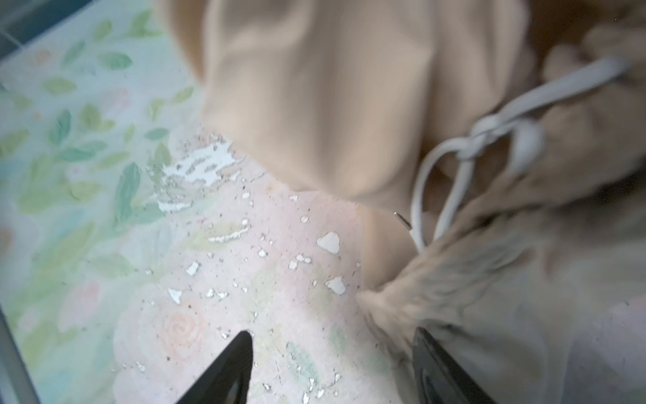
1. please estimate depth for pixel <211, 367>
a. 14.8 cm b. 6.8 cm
b. 6.8 cm
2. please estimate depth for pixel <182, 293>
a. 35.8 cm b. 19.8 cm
b. 19.8 cm
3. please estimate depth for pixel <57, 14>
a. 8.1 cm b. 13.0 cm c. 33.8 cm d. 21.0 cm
c. 33.8 cm
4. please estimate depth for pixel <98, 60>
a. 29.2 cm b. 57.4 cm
a. 29.2 cm
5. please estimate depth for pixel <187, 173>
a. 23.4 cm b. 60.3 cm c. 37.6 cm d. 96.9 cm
a. 23.4 cm
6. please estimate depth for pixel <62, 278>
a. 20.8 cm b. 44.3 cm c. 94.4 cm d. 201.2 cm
a. 20.8 cm
